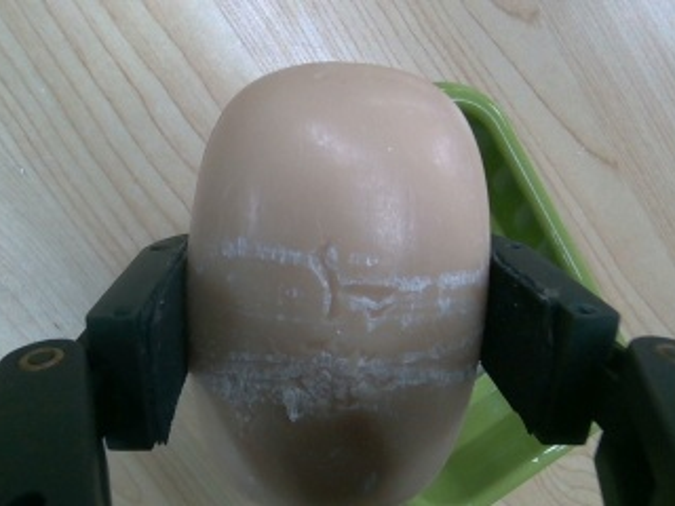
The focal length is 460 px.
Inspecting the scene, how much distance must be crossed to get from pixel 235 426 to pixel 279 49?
12.6cm

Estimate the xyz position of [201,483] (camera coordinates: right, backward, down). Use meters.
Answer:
(-0.053, -0.175, 0.090)

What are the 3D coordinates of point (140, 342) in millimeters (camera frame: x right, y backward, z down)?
(-29, -66, 13)

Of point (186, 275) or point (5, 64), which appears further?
point (5, 64)

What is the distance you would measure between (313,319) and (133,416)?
32 mm

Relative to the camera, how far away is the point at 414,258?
77 mm

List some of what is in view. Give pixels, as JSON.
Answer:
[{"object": "green dish", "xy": [534, 243]}]

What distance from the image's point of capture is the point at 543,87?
0.18 metres

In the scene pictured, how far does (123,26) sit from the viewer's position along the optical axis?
0.15 m

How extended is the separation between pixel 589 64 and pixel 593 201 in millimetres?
52

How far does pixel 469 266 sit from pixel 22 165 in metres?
0.15

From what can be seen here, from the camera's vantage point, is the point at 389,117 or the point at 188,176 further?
the point at 188,176

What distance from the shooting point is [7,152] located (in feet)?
0.48

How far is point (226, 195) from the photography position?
7.7 cm

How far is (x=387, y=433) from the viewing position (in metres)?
0.08

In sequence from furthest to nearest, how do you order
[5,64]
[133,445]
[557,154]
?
1. [557,154]
2. [5,64]
3. [133,445]

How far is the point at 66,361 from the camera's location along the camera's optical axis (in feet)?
0.20

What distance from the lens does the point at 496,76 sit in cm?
17.3
